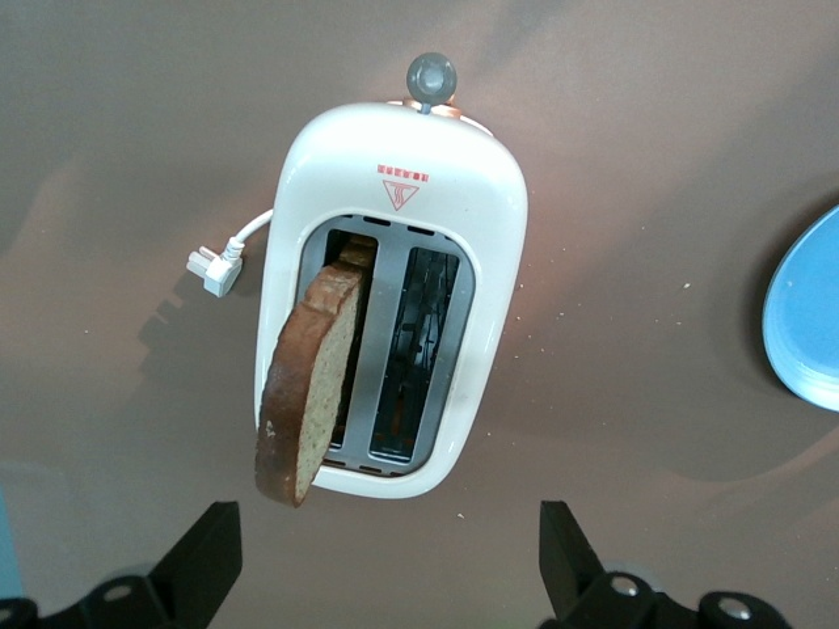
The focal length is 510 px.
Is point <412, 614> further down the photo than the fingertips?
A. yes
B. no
A
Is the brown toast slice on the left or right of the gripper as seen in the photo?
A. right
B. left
B
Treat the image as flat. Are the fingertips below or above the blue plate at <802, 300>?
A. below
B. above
A
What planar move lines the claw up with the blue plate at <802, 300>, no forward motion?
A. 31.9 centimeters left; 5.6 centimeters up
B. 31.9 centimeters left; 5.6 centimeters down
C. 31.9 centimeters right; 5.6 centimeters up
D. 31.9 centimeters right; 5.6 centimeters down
C
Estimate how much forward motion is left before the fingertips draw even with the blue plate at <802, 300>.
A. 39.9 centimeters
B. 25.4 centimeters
B
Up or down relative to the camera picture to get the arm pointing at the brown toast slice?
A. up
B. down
A
